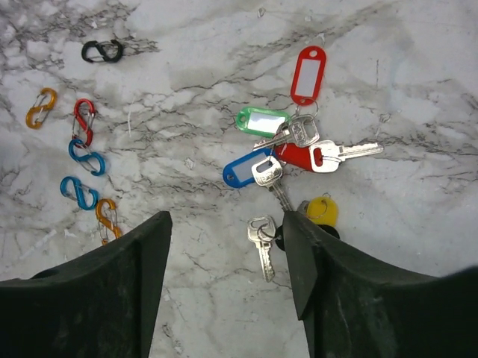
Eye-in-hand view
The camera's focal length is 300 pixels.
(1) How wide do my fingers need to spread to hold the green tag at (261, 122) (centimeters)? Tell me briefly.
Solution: Probably around 2.2 centimeters.
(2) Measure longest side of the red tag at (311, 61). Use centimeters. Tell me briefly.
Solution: Approximately 4.8 centimeters.
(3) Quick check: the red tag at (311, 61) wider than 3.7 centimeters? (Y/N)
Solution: N
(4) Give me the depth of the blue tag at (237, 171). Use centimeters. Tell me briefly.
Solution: Approximately 24.5 centimeters.
